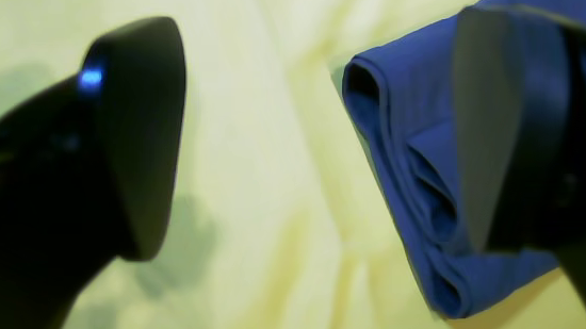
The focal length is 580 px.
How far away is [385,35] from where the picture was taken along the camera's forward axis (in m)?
0.308

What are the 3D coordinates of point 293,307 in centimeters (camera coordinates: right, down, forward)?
(0.1, 6.5, 28.2)

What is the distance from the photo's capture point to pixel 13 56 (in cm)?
26.9

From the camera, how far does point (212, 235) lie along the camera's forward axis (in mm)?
278

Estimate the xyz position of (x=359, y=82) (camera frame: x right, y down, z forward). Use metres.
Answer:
(0.035, -0.043, 0.294)

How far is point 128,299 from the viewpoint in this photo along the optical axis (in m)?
0.269

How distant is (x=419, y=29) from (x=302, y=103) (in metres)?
0.082

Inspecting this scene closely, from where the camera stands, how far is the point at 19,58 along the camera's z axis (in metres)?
0.269

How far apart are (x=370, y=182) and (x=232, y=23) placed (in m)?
0.107

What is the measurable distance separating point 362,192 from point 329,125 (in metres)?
0.038

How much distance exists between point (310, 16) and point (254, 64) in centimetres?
4.1

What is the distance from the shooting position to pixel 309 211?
288mm

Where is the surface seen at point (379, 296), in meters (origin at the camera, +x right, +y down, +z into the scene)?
(0.043, 0.063, 0.291)

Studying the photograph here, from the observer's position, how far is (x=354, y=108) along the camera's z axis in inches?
11.67

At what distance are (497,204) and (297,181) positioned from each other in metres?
0.205

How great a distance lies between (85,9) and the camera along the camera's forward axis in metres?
0.277

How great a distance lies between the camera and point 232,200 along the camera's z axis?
0.923 feet
